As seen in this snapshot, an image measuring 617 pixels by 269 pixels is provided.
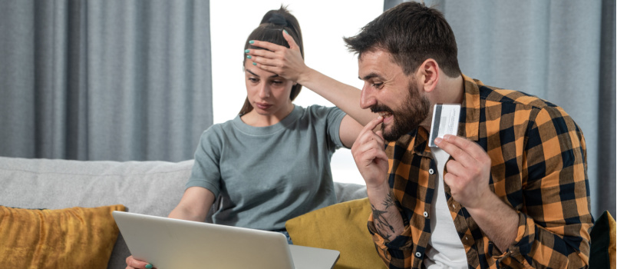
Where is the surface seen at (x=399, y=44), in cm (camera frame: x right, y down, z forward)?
(22, -22, 112)

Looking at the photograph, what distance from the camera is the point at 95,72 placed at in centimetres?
251

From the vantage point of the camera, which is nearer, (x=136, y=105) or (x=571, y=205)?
(x=571, y=205)

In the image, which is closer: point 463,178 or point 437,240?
point 463,178

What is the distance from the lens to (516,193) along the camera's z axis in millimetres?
1048

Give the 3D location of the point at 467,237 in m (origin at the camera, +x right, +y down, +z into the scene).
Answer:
(0.38, 0.25, 1.08)

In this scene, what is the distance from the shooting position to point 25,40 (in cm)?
242

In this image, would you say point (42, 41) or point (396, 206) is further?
point (42, 41)

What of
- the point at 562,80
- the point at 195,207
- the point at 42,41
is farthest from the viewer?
the point at 42,41

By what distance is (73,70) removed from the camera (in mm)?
2572

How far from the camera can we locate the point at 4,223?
1458mm

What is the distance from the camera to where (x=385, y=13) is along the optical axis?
1187 millimetres

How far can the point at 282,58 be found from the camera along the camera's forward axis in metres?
1.37

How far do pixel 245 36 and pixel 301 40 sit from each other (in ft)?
3.55

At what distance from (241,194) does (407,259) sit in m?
0.59

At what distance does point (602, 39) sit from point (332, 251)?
70.0 inches

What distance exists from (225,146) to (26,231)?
0.68 meters

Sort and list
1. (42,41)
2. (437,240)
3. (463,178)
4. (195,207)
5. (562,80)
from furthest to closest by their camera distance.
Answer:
(42,41)
(562,80)
(195,207)
(437,240)
(463,178)

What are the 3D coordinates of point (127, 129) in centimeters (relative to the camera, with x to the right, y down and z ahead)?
(-100, -3, 251)

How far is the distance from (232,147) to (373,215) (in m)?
0.58

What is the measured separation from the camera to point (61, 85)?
2.49 m

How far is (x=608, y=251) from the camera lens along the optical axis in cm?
118

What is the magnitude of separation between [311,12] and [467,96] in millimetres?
1510
